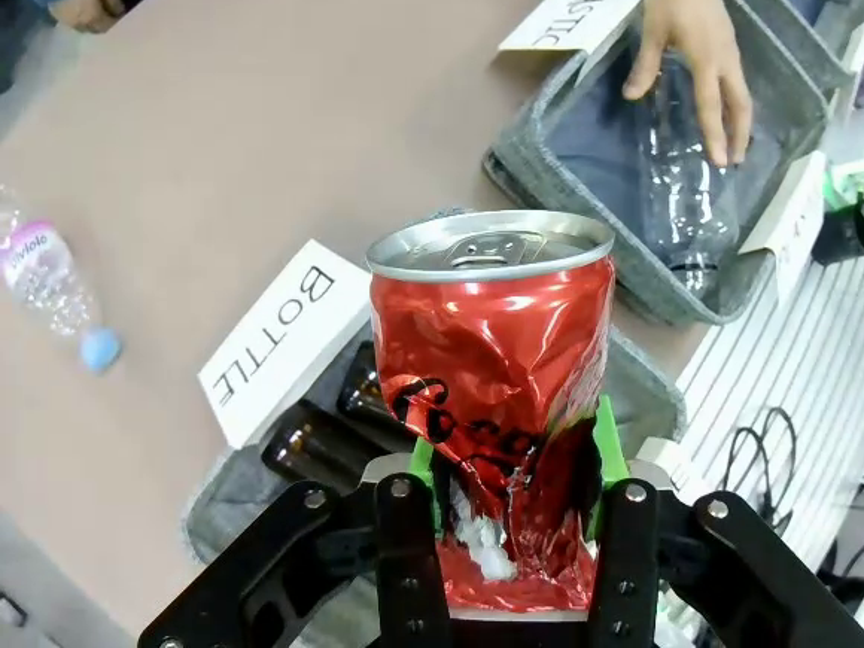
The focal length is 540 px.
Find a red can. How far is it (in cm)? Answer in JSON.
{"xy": [492, 301], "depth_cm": 9.8}
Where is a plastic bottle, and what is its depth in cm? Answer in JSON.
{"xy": [690, 209], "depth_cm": 46.0}
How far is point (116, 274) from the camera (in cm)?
35.7
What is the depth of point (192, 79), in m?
0.385
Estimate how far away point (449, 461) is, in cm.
11.6
